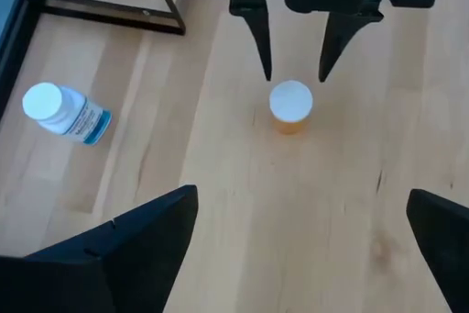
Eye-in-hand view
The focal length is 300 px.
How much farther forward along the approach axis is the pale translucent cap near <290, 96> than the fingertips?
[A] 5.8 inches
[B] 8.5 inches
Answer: B
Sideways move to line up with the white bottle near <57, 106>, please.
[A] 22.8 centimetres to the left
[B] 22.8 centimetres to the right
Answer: A
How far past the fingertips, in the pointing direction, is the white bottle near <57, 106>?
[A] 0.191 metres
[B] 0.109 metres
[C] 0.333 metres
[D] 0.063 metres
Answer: A
